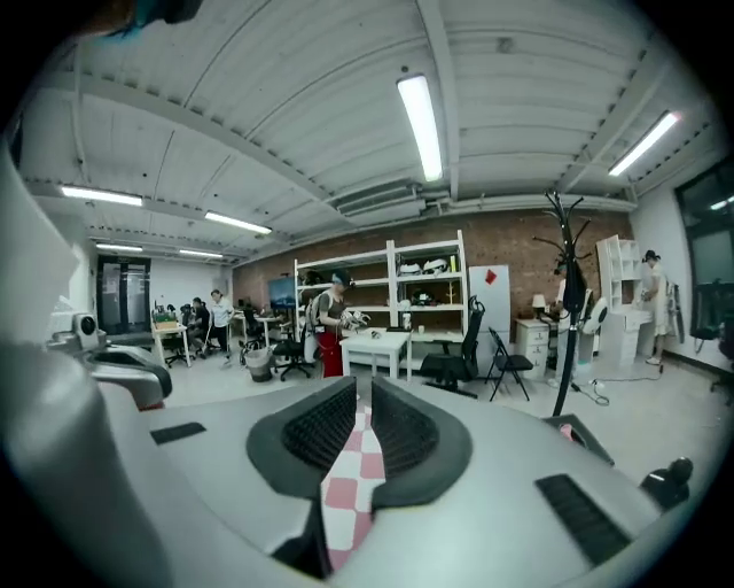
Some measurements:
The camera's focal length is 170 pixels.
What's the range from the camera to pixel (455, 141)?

1.33 meters

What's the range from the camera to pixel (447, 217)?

2.76 meters

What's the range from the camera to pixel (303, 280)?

3.42 meters

